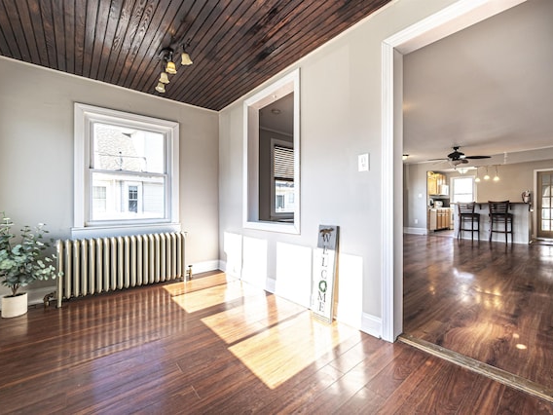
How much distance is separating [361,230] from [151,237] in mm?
2688

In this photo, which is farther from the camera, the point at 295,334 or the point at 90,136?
the point at 90,136

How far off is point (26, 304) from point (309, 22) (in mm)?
3796

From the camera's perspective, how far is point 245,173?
3.66m

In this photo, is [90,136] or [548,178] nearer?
[90,136]

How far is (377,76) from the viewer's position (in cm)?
208

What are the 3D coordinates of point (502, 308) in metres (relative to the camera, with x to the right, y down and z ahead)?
(2.31, 1.03, 2.57)

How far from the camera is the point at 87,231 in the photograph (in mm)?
3232

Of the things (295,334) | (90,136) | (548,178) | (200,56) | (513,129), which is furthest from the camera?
(548,178)

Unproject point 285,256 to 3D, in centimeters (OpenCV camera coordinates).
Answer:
(11, 57, 302)

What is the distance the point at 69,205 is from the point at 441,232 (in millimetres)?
10848

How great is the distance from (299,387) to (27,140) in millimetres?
3633

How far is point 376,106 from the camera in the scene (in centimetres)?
208

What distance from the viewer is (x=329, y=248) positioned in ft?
7.96

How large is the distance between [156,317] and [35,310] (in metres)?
1.35

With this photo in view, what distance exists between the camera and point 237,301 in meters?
2.94

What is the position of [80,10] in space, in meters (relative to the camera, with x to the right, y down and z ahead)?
(-1.54, -1.55, 2.10)

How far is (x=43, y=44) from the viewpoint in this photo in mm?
2553

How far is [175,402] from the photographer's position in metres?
1.43

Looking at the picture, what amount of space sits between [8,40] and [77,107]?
0.78 m

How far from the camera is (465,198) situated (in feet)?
31.5

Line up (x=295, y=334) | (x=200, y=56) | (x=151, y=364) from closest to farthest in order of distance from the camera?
(x=151, y=364) < (x=295, y=334) < (x=200, y=56)

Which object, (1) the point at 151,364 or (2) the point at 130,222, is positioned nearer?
(1) the point at 151,364
